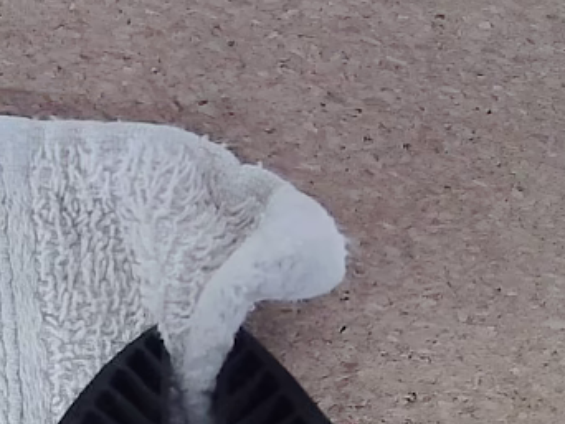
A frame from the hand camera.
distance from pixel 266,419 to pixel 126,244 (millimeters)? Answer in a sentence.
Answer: Going straight from pixel 266,419 to pixel 126,244 covers 31 mm.
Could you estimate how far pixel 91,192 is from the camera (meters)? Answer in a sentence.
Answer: In camera coordinates, pixel 91,192 has a depth of 0.126 m.
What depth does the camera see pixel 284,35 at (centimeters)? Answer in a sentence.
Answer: The range from the camera to pixel 284,35 is 13.2 cm.
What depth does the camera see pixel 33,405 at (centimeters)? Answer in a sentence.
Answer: Along the camera's viewing axis, pixel 33,405 is 12.4 cm out.
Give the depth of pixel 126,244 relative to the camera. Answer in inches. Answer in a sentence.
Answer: Pixel 126,244 is at a depth of 5.0 in.
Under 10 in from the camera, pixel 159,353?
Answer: Yes.
